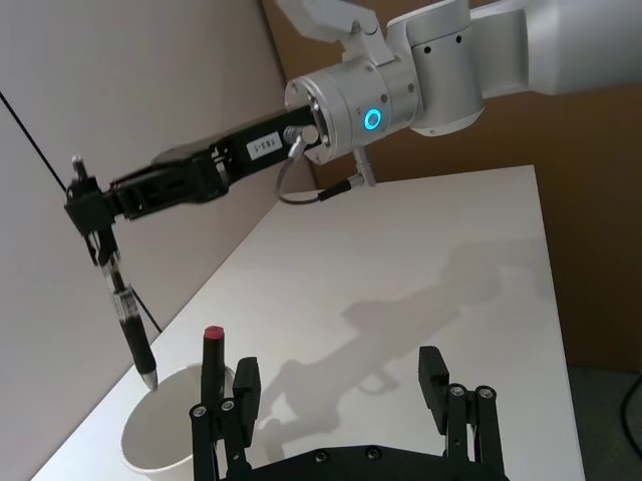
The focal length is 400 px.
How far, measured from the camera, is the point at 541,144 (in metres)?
0.75

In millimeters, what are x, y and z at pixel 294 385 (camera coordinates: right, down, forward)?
(-30, 161, 423)

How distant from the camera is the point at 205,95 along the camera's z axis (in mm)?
684

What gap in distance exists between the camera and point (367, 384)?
0.40 m

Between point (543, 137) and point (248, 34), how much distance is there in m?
0.61

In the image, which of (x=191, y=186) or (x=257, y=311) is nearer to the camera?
(x=191, y=186)

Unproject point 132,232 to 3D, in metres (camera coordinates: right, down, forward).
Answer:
(-0.264, -0.003, 0.547)

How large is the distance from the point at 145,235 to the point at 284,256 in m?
0.22

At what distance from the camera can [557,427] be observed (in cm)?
31.3

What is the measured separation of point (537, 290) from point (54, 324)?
550 mm

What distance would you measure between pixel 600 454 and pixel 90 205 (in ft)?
3.58

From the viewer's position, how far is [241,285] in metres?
0.63

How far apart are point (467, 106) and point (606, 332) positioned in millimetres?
915

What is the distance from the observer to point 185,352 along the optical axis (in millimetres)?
521

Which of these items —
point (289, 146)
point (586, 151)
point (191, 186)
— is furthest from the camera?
point (586, 151)

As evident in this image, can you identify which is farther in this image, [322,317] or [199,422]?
[322,317]

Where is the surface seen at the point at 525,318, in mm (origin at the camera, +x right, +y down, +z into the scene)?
(215, 88, 418)

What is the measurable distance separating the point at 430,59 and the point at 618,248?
77.5 cm

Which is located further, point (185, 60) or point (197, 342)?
point (185, 60)

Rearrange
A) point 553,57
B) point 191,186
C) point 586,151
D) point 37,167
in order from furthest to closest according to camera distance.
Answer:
point 586,151, point 37,167, point 553,57, point 191,186

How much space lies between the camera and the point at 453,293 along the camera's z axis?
47.9 cm

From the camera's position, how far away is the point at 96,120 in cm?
50.6

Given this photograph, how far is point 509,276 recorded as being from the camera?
0.48 metres
